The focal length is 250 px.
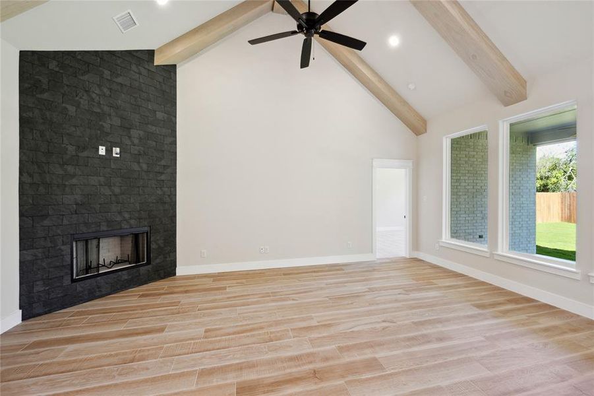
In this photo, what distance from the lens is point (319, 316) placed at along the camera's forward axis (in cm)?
279

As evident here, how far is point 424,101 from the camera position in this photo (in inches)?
188

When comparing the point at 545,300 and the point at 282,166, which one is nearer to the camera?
the point at 545,300

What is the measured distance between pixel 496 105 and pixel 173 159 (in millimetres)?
5110

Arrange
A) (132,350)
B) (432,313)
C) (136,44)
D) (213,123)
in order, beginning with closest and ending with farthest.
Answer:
(132,350) < (432,313) < (136,44) < (213,123)

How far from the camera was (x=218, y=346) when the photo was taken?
2238 mm

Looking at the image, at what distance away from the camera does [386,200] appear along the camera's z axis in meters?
9.81

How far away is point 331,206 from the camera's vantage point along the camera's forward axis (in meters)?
4.95

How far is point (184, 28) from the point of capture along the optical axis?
3674mm

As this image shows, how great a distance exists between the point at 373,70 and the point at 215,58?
289 centimetres

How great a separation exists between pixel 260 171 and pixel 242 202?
64 centimetres

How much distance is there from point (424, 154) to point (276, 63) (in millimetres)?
3497

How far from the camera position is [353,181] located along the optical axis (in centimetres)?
507

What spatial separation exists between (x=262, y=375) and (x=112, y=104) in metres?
3.72

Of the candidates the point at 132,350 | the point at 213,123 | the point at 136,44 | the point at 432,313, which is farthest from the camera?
the point at 213,123

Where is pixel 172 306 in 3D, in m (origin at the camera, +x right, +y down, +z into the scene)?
(-1.51, 1.32, 3.06)

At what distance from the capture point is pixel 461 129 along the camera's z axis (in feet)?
14.4

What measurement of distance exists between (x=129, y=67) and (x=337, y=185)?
12.6 ft

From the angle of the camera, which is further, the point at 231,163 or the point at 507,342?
the point at 231,163

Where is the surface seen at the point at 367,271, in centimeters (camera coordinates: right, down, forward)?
(124, 129, 443)

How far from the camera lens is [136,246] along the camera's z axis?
3.83 meters

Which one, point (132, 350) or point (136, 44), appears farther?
point (136, 44)

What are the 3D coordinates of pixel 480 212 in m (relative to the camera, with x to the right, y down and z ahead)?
(3.05, 0.24, 4.20)
